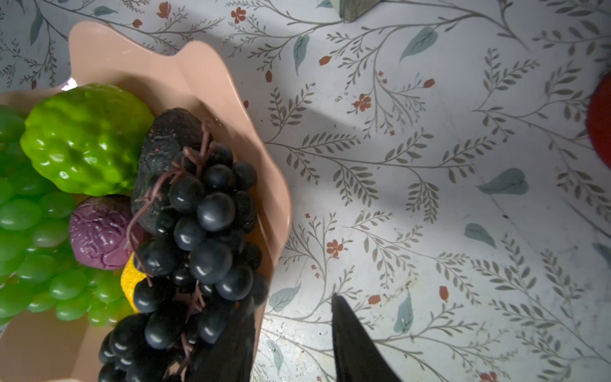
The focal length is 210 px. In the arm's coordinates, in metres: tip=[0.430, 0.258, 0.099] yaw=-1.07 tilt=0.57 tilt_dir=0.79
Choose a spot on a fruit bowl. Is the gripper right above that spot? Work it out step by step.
Fruit bowl: pixel (185, 80)
Where the gripper would land: (311, 259)
Gap right in the image ≈ -0.078 m
Gap up in the image ≈ 0.122 m
Image right, in the arm's axes = (cos(yaw), sin(yaw)) = (cos(-1.07), sin(-1.07)) = (0.480, -0.877)
Image up, in the arm's axes = (-sin(yaw), cos(yaw)) = (0.877, 0.480)
Move = gap right * image right + gap up * image up = -0.078 * (0.480, -0.877) + 0.122 * (0.877, 0.480) = (0.070, 0.127) m
Goal = tip + move = (0.430, 0.258) + (0.070, 0.127) = (0.500, 0.385) m
Distance to move = sqrt(0.070^2 + 0.127^2) = 0.145 m
Lined up (within 0.02 m)? 0.145 >= 0.02, so no
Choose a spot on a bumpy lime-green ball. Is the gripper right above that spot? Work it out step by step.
Bumpy lime-green ball: pixel (87, 126)
Where the gripper would land: (311, 259)
Gap right in the image ≈ -0.125 m
Gap up in the image ≈ 0.087 m
Image right, in the arm's axes = (cos(yaw), sin(yaw)) = (cos(-1.07), sin(-1.07)) = (0.480, -0.877)
Image up, in the arm's axes = (-sin(yaw), cos(yaw)) = (0.877, 0.480)
Move = gap right * image right + gap up * image up = -0.125 * (0.480, -0.877) + 0.087 * (0.877, 0.480) = (0.016, 0.151) m
Goal = tip + move = (0.430, 0.258) + (0.016, 0.151) = (0.446, 0.409) m
Distance to move = sqrt(0.016^2 + 0.151^2) = 0.152 m
Lined up (within 0.02 m)? 0.152 >= 0.02, so no
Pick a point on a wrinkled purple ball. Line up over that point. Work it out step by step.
Wrinkled purple ball: pixel (100, 218)
Where the gripper would land: (311, 259)
Gap right in the image ≈ -0.140 m
Gap up in the image ≈ 0.034 m
Image right, in the arm's axes = (cos(yaw), sin(yaw)) = (cos(-1.07), sin(-1.07)) = (0.480, -0.877)
Image up, in the arm's axes = (-sin(yaw), cos(yaw)) = (0.877, 0.480)
Move = gap right * image right + gap up * image up = -0.140 * (0.480, -0.877) + 0.034 * (0.877, 0.480) = (-0.037, 0.139) m
Goal = tip + move = (0.430, 0.258) + (-0.037, 0.139) = (0.393, 0.397) m
Distance to move = sqrt((-0.037)^2 + 0.139^2) = 0.144 m
Lined up before the move (within 0.02 m)? 0.144 >= 0.02, so no
